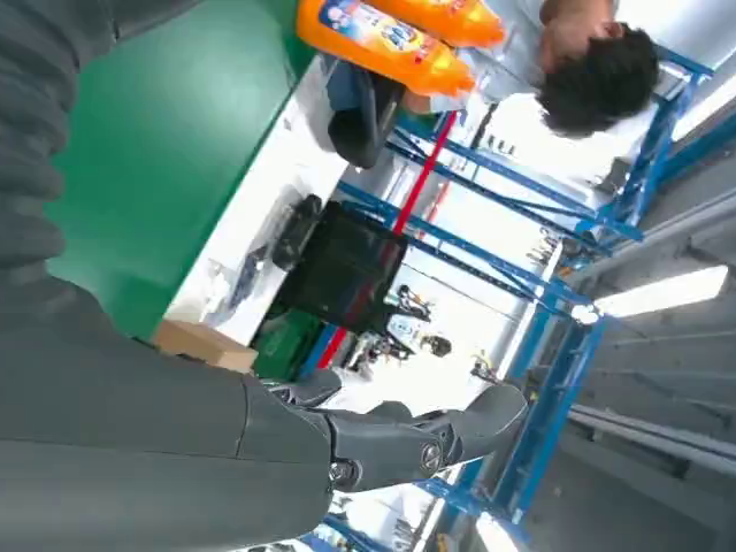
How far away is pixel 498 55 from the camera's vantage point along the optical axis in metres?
1.093

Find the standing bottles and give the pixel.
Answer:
[386, 35]

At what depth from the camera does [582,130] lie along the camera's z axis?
106.0 cm

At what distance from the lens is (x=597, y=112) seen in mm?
1003

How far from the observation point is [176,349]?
80.4 centimetres

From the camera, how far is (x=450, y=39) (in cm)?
79.3

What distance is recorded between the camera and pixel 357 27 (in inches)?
28.08
